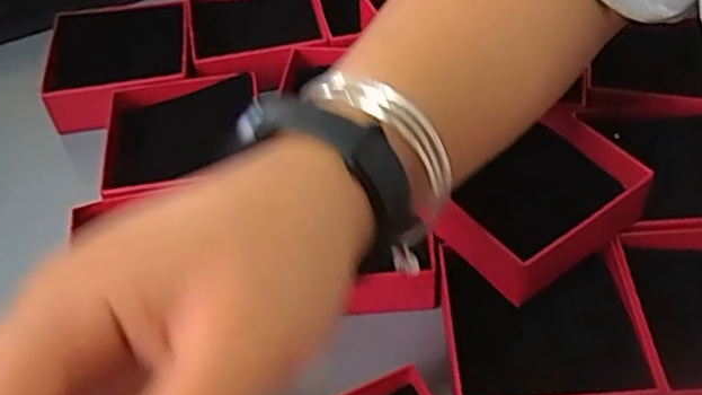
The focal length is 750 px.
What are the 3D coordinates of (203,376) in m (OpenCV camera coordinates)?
(-0.030, 0.037, 0.160)

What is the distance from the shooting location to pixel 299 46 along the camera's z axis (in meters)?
0.484

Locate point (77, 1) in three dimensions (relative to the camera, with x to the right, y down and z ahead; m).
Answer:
(-0.205, -0.148, 0.573)

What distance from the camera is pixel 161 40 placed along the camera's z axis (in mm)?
527

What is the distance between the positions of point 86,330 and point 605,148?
0.910ft

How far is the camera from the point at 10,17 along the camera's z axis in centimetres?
55.5

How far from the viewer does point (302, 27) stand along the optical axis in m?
0.561

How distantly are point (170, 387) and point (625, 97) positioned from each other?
343 mm

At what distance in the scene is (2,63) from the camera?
559 mm

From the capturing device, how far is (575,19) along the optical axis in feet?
1.041

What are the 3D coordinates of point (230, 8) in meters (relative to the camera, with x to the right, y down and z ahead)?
(-0.087, -0.138, 0.547)

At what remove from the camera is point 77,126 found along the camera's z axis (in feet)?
1.609

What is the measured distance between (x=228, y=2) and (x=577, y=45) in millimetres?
300

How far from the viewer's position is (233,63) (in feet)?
1.592

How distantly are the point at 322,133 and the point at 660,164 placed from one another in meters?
0.569

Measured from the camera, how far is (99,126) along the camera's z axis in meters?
0.493
